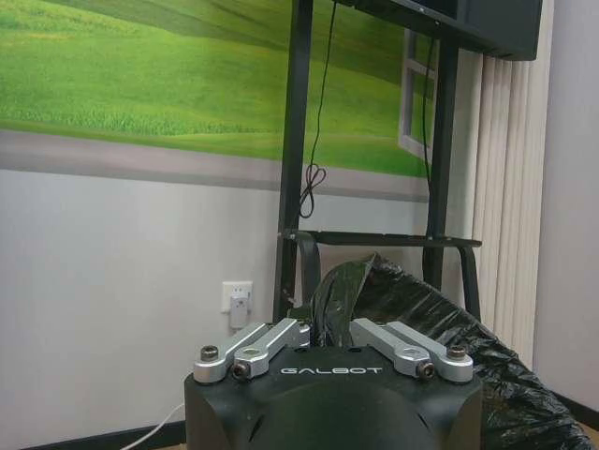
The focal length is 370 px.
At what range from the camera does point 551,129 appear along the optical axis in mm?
1330

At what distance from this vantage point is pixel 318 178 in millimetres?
1108

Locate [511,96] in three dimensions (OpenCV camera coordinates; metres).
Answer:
(0.715, -0.454, 1.240)

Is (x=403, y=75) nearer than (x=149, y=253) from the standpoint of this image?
No

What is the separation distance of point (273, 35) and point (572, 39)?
1059mm

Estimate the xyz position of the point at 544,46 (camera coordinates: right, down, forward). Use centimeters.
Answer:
(85.3, -64.3, 127.9)

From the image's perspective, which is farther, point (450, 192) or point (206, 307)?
point (450, 192)

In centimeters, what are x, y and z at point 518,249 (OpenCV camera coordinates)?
(76.3, 6.9, 128.5)

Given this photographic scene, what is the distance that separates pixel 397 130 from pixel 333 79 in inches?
10.92

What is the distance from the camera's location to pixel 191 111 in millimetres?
948

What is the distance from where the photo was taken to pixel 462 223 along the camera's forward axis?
3.920 feet

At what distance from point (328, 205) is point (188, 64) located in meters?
0.544

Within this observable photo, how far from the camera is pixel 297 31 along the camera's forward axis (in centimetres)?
90.6

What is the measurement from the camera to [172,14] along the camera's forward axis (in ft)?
2.999

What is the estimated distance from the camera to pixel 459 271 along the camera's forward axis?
47.66 inches

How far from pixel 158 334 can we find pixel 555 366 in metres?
1.345

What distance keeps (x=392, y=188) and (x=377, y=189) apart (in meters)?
0.060

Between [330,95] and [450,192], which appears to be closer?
[330,95]

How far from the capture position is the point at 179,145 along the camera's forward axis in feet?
3.084

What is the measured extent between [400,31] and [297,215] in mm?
745

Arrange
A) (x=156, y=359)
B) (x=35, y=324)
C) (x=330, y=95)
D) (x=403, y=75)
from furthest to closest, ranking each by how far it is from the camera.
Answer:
(x=403, y=75) → (x=330, y=95) → (x=156, y=359) → (x=35, y=324)

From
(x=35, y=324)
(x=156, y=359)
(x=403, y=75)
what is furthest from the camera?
(x=403, y=75)

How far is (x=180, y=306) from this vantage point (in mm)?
967
